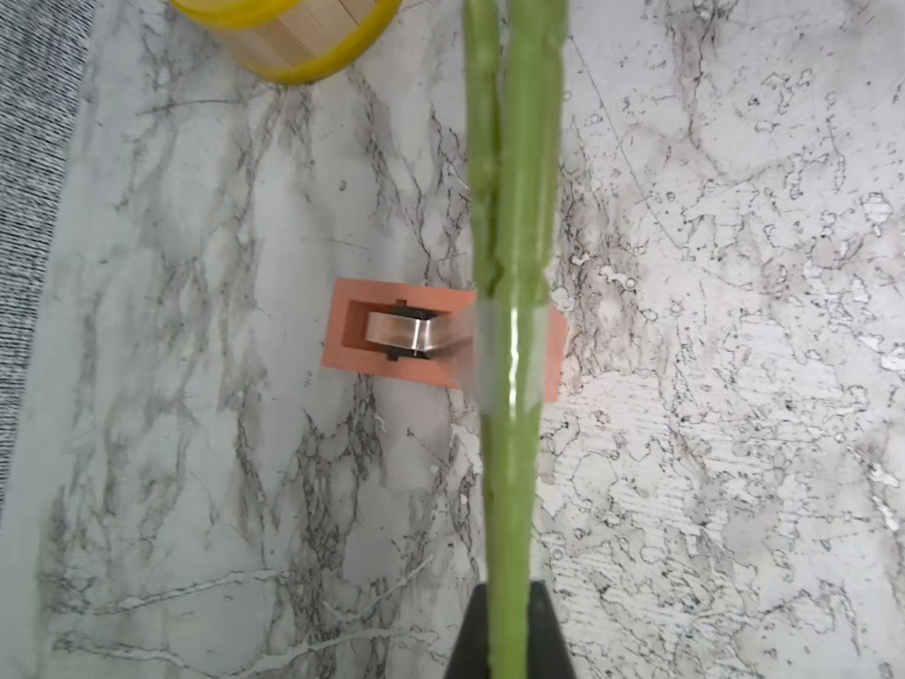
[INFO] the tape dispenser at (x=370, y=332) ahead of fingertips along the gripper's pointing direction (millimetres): 136
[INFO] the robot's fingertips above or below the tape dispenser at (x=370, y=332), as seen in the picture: below
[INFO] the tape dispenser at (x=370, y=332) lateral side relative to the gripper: left
